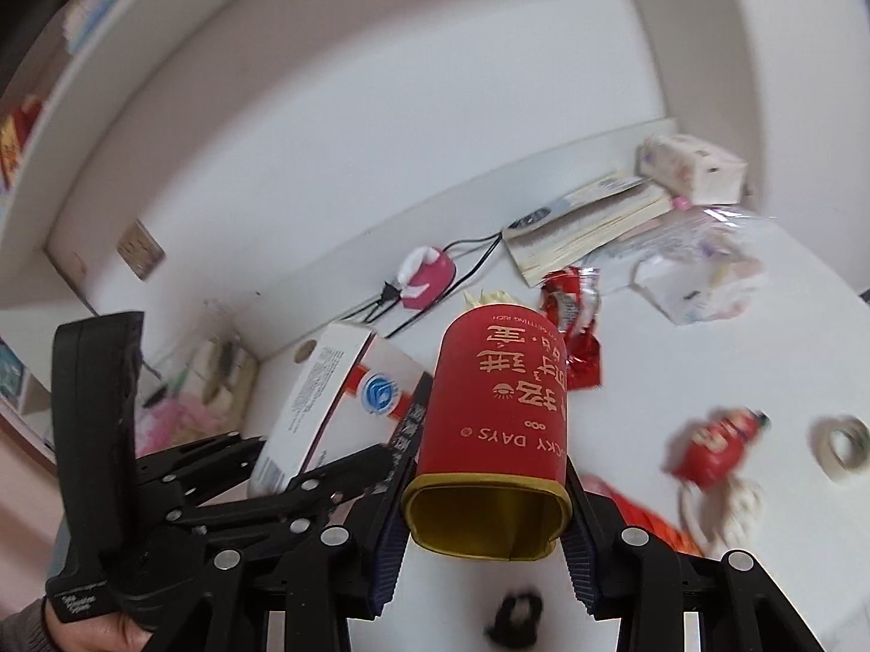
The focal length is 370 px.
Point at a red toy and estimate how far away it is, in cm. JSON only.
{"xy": [714, 443], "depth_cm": 20.4}
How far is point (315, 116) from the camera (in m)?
0.360
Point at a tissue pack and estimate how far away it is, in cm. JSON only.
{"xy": [690, 165], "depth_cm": 32.7}
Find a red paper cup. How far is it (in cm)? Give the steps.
Position in the image: (498, 411)
Endpoints: (422, 432), (566, 432)
Size in the image = 566 - 422 = 144 px
Physical size ~ 4.1 cm
Depth = focal length * physical size / size in the image = 370 * 4.1 / 144 = 10.5 cm
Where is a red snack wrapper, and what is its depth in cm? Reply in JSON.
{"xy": [571, 321], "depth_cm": 30.4}
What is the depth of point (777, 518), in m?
0.178
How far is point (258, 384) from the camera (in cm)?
54.9
